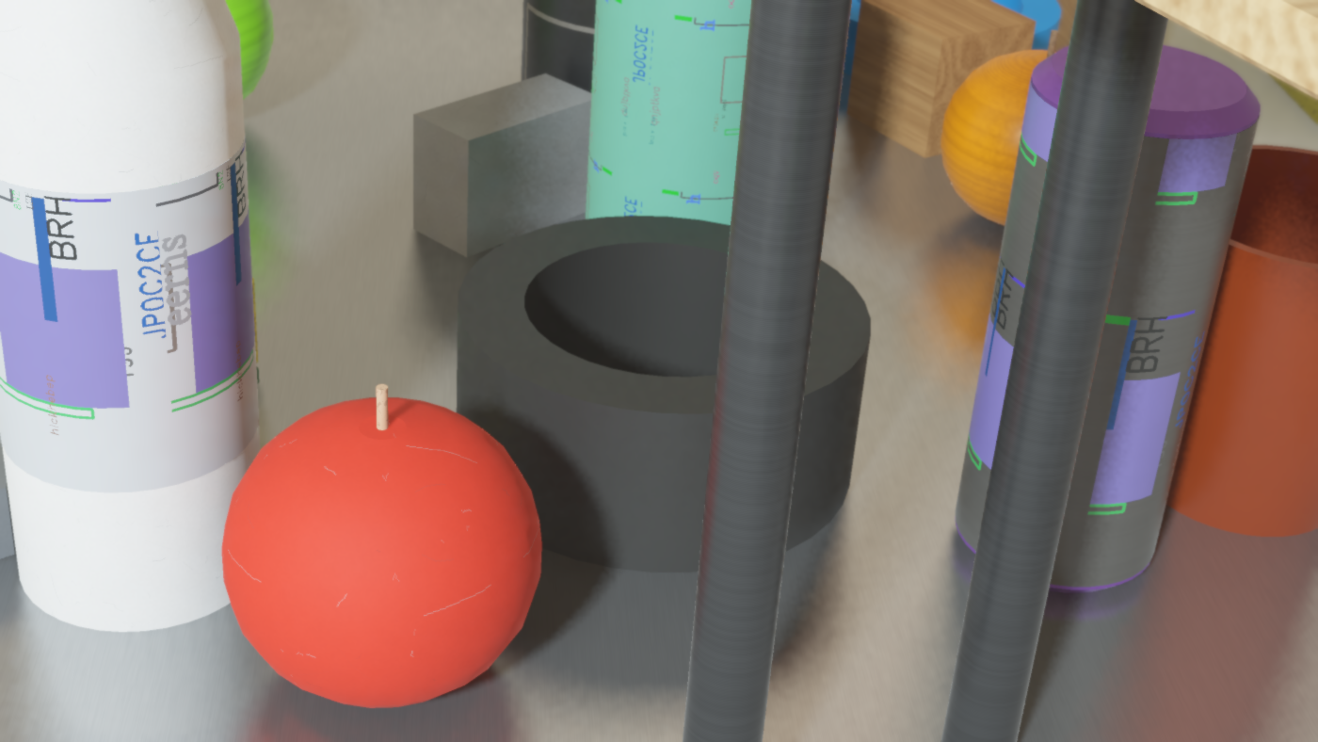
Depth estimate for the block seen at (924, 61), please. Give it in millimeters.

approx. 713 millimeters

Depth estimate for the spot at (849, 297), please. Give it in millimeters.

approx. 518 millimeters

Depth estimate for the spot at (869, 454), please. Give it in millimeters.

approx. 539 millimeters

